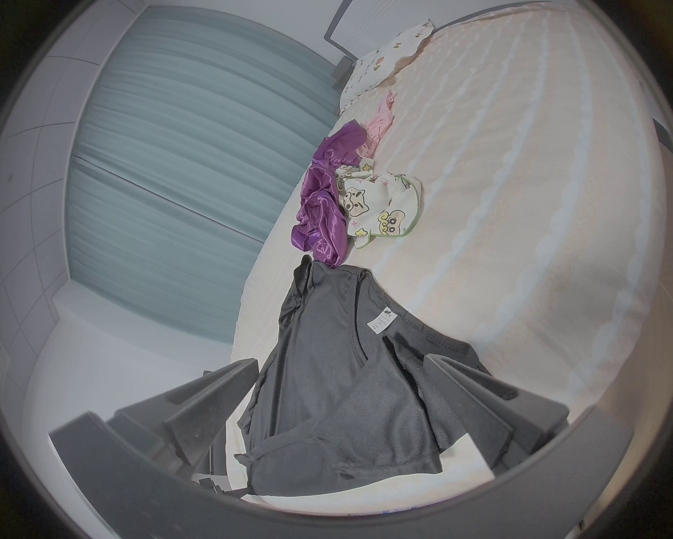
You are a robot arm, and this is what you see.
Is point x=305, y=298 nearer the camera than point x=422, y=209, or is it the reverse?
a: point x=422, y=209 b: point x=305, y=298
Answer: a
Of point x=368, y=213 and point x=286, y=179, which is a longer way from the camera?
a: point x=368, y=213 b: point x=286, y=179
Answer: b
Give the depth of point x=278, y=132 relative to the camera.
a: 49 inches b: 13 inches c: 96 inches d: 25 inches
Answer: a
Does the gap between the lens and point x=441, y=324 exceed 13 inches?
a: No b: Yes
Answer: a
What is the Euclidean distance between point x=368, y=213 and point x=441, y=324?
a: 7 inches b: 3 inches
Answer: a
